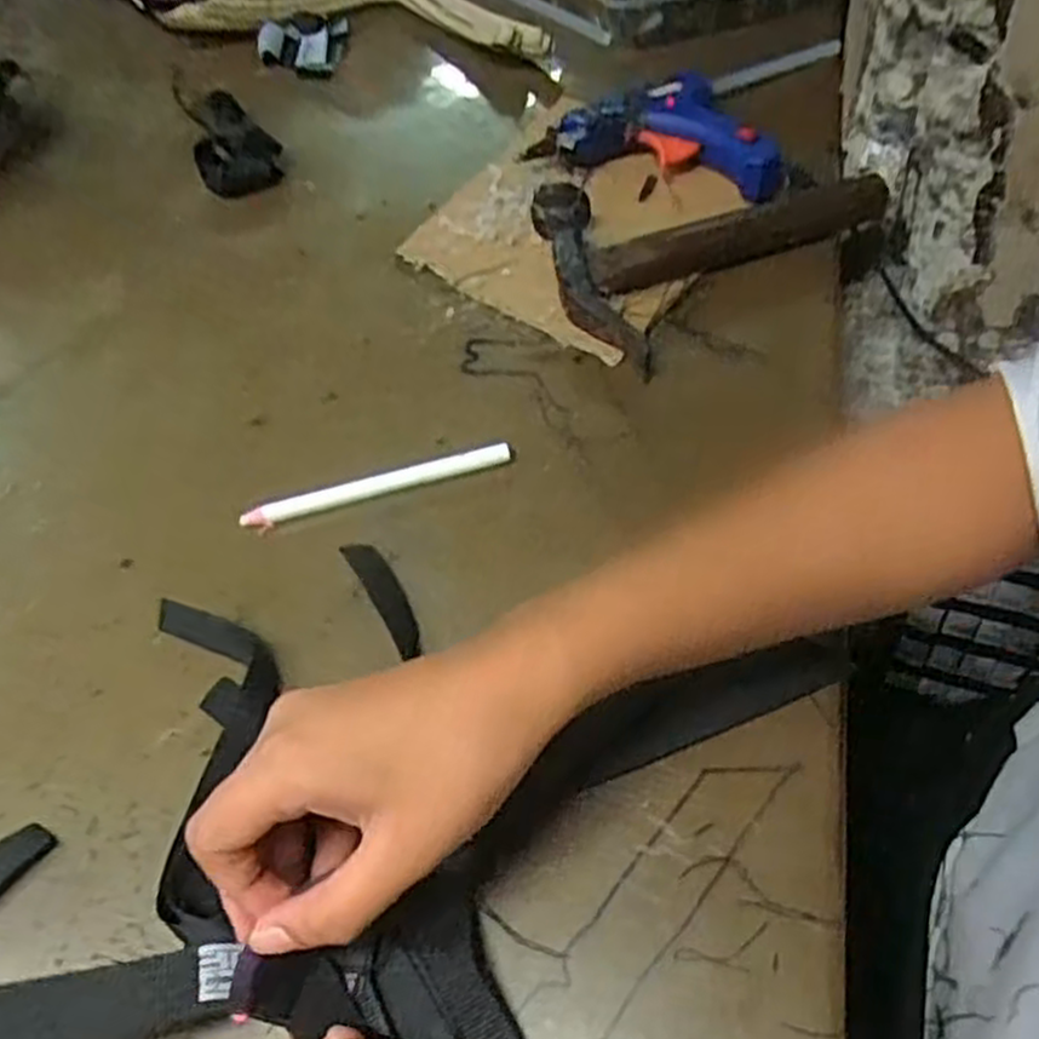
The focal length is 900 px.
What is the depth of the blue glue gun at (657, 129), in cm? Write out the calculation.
Edge pixels: (549, 129), (787, 174)
Real span ≈ 14.1 cm
Span in pixels = √((787 − 549)² + (174 − 129)²) = 242 px
Depth = focal length × real span / span in pixels = 900 × 14.1 / 242 = 52.4 cm
